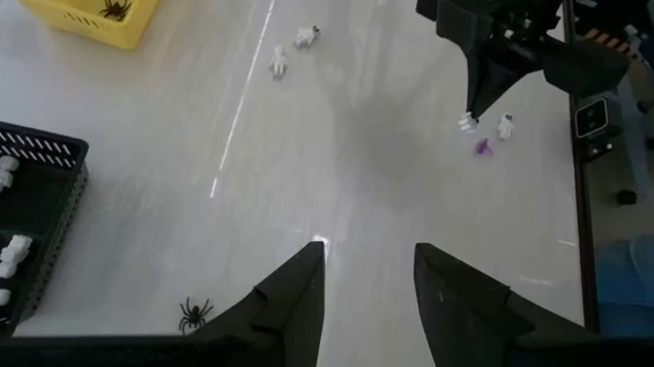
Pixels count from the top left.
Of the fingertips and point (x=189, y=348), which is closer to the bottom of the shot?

Point (x=189, y=348).

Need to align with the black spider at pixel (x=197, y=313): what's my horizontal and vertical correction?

13.6 centimetres to the left, 15.8 centimetres down.

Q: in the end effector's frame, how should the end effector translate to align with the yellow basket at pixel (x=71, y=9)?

25.0 centimetres to the left, 9.8 centimetres up.

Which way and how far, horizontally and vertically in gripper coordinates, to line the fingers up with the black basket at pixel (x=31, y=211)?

27.4 centimetres to the left, 6.8 centimetres down.

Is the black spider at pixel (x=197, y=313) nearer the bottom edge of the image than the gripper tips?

Yes.

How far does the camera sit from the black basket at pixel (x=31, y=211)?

31.8 centimetres.

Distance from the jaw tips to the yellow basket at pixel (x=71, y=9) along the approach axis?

27.1 centimetres.

